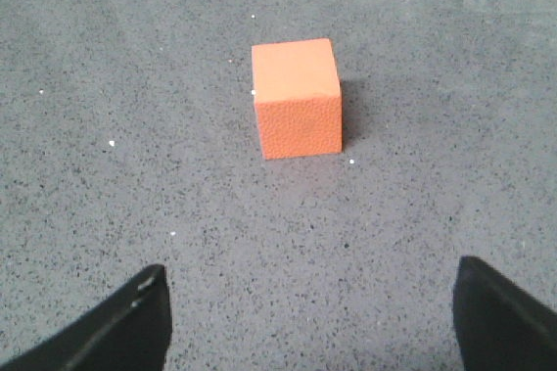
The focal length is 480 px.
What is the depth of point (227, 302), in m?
0.298
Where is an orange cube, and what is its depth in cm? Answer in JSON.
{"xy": [295, 73], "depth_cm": 33.6}
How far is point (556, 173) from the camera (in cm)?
34.7
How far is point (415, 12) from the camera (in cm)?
47.6
